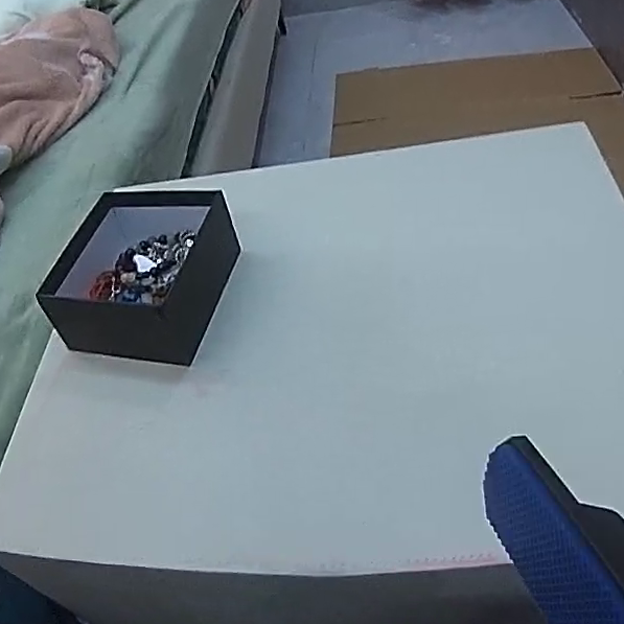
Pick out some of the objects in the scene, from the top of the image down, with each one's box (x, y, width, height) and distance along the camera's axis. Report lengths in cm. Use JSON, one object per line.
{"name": "brown cardboard sheet", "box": [333, 49, 287, 75], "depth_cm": 132.5}
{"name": "black open box", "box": [37, 190, 203, 176], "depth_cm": 41.2}

